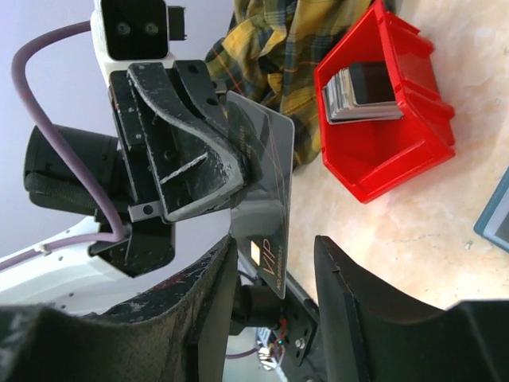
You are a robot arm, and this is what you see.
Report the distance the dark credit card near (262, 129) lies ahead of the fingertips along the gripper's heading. about 2.9 centimeters
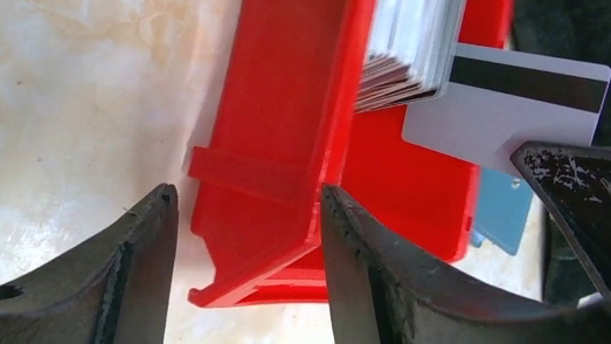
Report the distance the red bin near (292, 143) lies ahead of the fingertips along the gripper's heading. about 3.9 centimeters
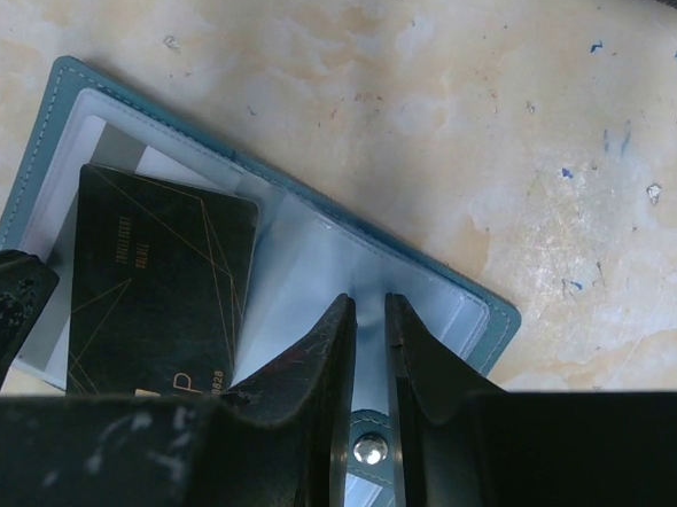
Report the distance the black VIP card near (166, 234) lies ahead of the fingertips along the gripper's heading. about 1.4 centimeters
